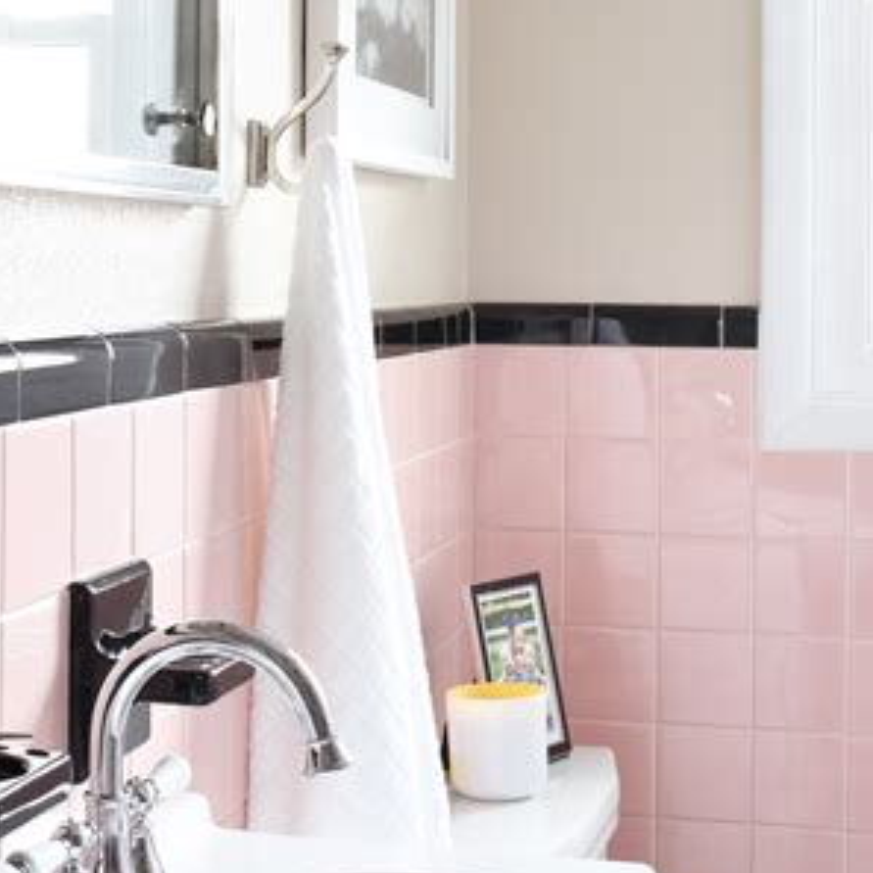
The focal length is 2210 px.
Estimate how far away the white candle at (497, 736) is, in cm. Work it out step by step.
Edges: (497, 682), (497, 804)
Actual size ≈ 13.0 cm
Apparent size = 804 − 682 = 122 px
Distance from the camera = focal length × actual size / apparent size = 2210 × 13.0 / 122 = 235.5 cm
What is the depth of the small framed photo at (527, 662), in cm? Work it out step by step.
Edges: (517, 575), (553, 762)
Actual size ≈ 22.2 cm
Apparent size = √((553 − 517)² + (762 − 575)²) = 190 px
Distance from the camera = focal length × actual size / apparent size = 2210 × 22.2 / 190 = 258.2 cm
